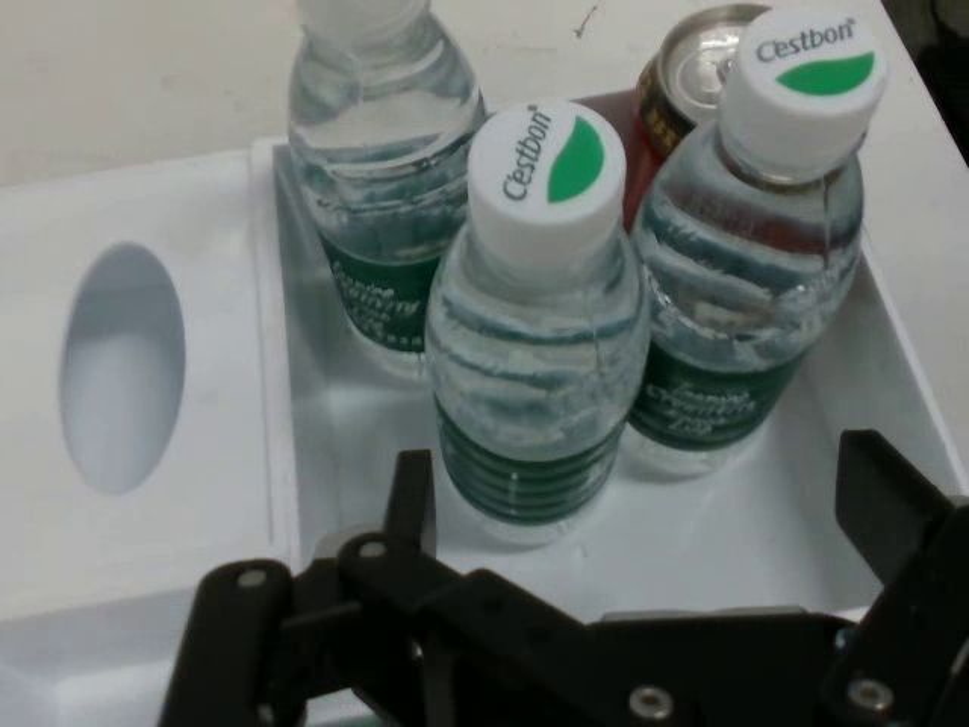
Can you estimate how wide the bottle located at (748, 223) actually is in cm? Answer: Roughly 5.7 cm
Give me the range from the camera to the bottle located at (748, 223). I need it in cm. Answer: Roughly 21.7 cm
